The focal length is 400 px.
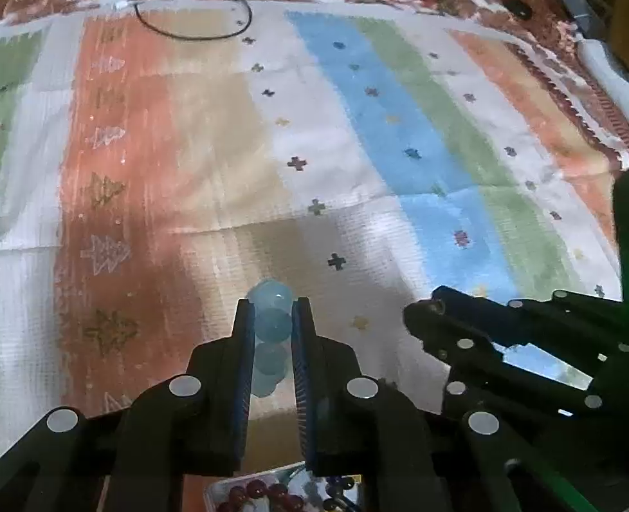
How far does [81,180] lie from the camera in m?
0.310

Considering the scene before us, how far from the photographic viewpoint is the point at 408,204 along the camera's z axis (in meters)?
0.385

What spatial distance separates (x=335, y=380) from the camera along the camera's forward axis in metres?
0.087

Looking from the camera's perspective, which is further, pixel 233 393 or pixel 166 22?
pixel 166 22

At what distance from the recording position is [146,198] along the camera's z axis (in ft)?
1.053

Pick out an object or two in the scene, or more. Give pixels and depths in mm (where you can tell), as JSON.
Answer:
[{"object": "pale blue bead bracelet", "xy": [270, 346]}, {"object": "striped cloth", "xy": [150, 178], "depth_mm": 333}]

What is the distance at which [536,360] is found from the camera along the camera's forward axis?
0.329m

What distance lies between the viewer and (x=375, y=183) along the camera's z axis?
390 mm

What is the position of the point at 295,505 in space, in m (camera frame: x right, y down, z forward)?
(-0.008, 0.164, 0.222)

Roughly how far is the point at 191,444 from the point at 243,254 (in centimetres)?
25.7

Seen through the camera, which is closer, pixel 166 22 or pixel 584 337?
pixel 584 337

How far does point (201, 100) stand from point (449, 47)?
48.5 cm

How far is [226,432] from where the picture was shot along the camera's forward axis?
72 mm

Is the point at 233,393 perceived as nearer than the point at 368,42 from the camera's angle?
Yes

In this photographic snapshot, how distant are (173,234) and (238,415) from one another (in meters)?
0.261

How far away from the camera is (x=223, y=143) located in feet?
1.233

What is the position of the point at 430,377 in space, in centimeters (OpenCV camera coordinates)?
(9.4, 9.8, 30.0)

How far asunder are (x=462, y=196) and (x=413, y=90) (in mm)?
191
